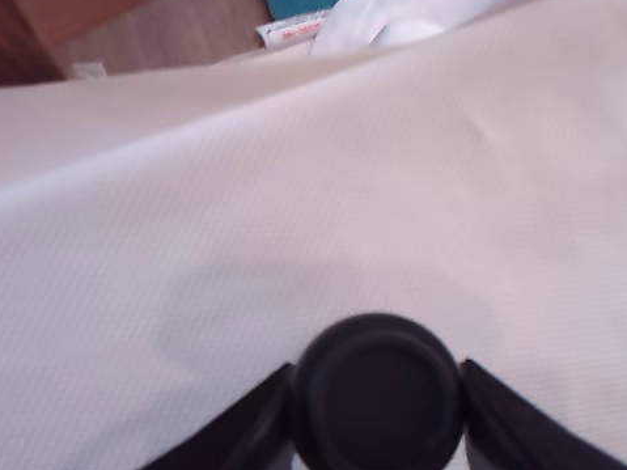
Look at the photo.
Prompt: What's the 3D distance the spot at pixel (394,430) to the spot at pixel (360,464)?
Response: 0.3 inches

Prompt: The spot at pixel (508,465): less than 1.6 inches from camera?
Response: no

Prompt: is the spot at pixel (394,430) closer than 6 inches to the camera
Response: yes

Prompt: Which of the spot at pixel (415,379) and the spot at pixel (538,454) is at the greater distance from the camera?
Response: the spot at pixel (415,379)

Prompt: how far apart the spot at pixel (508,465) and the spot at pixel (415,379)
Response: 0.9 inches

